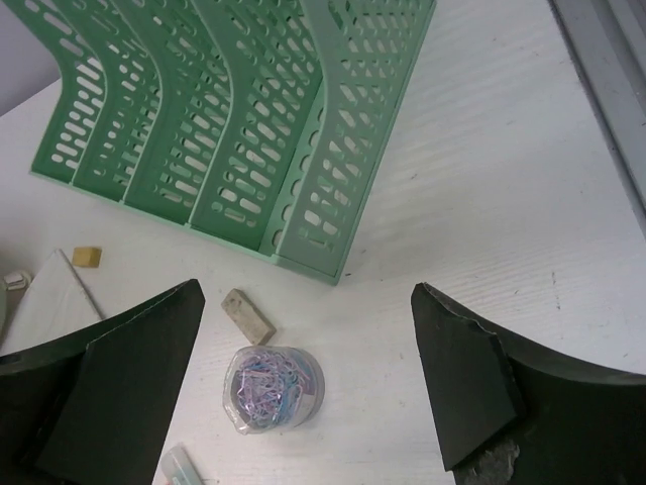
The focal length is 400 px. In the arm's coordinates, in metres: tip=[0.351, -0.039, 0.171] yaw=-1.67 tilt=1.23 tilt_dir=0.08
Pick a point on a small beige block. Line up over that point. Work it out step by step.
Small beige block: pixel (86, 257)
Spot straight below the gripper: (410, 329)
Gap right in the picture ≈ -0.360 m
Gap up in the picture ≈ 0.089 m
Picture right, in the arm's axes = (cos(yaw), sin(yaw)) = (cos(-1.67), sin(-1.67)) = (-0.099, -0.995)
Picture up, in the arm's axes = (-sin(yaw), cos(yaw)) = (0.995, -0.099)
Move = gap right × picture right + gap up × picture up = -0.360 × (-0.099, -0.995) + 0.089 × (0.995, -0.099) = (0.124, 0.349) m
Goal = tip + move = (0.351, -0.039) + (0.124, 0.349) = (0.475, 0.310) m
Distance to move = √(0.124² + 0.349²) = 0.370 m
Lined up before moving (within 0.02 m)? 0.370 ≥ 0.02, so no
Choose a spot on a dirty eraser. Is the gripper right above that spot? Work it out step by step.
Dirty eraser: pixel (238, 307)
Spot straight below the gripper: (410, 329)
Gap right in the picture ≈ -0.144 m
Gap up in the picture ≈ 0.022 m
Picture right, in the arm's axes = (cos(yaw), sin(yaw)) = (cos(-1.67), sin(-1.67)) = (-0.099, -0.995)
Picture up, in the arm's axes = (-sin(yaw), cos(yaw)) = (0.995, -0.099)
Move = gap right × picture right + gap up × picture up = -0.144 × (-0.099, -0.995) + 0.022 × (0.995, -0.099) = (0.036, 0.141) m
Goal = tip + move = (0.351, -0.039) + (0.036, 0.141) = (0.387, 0.102) m
Distance to move = √(0.036² + 0.141²) = 0.146 m
Lined up (within 0.02 m)? 0.146 ≥ 0.02, so no
